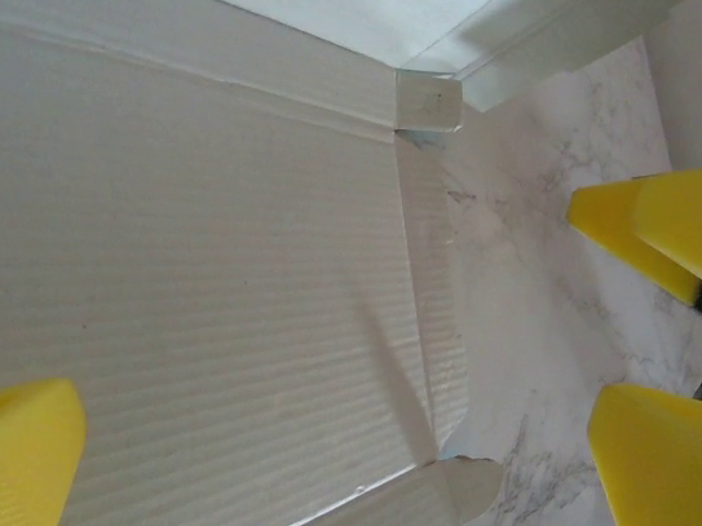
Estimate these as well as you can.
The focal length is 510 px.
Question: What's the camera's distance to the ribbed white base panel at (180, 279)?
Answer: 130mm

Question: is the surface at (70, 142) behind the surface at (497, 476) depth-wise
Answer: No

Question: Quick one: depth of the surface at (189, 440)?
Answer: 126mm

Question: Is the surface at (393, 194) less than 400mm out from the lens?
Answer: Yes

